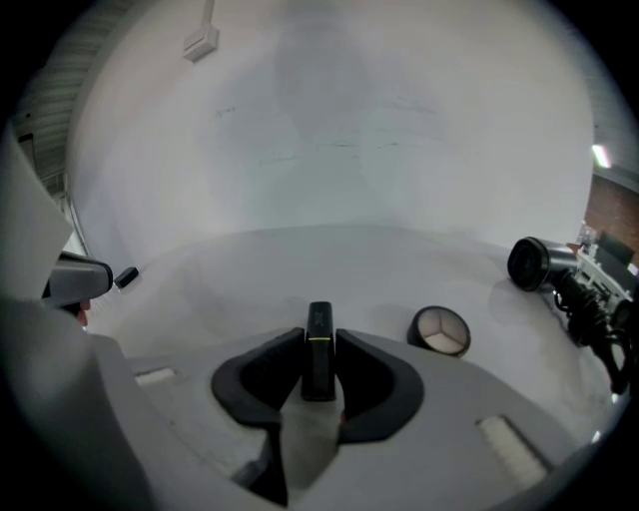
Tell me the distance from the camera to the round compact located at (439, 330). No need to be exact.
About 9 centimetres
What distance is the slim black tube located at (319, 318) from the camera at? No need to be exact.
About 11 centimetres
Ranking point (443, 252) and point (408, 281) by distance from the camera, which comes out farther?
Point (443, 252)
